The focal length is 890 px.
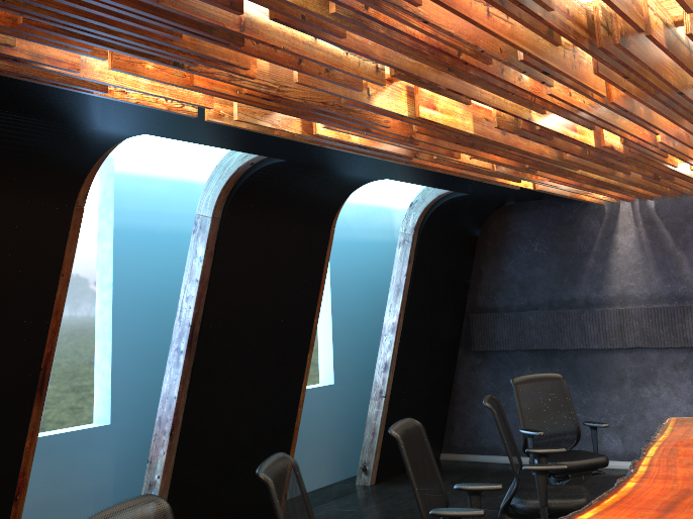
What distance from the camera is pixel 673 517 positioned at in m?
4.55

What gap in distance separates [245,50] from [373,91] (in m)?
1.23

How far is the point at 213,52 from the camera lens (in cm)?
351

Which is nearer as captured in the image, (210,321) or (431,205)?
(210,321)

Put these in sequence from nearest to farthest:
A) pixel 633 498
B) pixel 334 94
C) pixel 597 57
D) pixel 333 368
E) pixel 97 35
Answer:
pixel 97 35, pixel 597 57, pixel 334 94, pixel 633 498, pixel 333 368

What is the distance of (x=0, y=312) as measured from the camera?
18.6 feet

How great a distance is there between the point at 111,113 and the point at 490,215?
22.7 feet

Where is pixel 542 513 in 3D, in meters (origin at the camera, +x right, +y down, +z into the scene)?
(1.30, 1.65, 6.14)

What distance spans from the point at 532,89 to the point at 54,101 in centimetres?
251

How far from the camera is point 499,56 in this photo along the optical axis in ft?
12.1

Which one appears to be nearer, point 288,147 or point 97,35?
point 97,35

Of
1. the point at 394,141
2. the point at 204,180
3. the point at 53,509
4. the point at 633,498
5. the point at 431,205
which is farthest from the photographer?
the point at 431,205

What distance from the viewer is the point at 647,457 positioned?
616 cm

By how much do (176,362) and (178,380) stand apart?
132mm

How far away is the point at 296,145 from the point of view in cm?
624

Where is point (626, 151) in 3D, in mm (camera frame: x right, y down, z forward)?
(2106, -796, 6550)

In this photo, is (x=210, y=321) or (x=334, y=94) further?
(x=210, y=321)

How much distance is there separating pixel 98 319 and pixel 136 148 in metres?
1.53

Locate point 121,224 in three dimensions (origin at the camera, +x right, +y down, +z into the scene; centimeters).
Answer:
(-197, -31, 789)

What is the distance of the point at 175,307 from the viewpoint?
841 centimetres

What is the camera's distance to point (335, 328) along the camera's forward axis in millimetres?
10611

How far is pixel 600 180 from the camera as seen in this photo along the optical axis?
26.4 ft

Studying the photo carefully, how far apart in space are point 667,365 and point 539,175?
364 centimetres
